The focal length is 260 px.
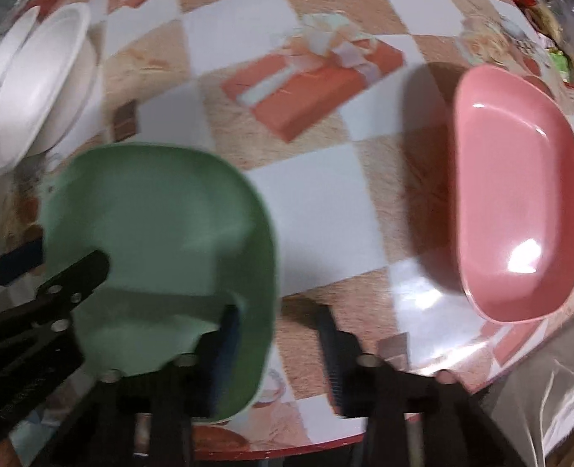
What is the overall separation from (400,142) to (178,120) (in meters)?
0.121

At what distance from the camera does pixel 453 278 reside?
125 mm

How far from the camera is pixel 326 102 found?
12.1 centimetres

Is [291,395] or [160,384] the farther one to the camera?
[291,395]

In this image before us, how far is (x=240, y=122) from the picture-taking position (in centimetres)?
12.4

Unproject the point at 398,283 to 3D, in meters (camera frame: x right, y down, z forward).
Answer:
(0.060, 0.027, 0.127)

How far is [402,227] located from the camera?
4.91 inches

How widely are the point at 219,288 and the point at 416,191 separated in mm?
116

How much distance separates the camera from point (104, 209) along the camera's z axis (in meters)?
0.117

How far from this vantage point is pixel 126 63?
0.400 feet

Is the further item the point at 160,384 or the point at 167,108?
the point at 167,108

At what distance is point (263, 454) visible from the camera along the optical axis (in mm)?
138

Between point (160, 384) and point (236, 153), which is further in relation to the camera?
point (236, 153)

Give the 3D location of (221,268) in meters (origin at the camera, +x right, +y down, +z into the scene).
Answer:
(-0.033, 0.018, 0.126)

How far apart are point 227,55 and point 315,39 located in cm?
5.2

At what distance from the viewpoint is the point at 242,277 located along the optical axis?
125 millimetres

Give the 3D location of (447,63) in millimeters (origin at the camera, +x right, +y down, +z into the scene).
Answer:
(104, -109, 113)

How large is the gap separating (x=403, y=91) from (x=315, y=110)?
0.054 m

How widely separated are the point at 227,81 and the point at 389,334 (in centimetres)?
16.8

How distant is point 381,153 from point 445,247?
63mm

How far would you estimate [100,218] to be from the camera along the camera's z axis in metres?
0.117
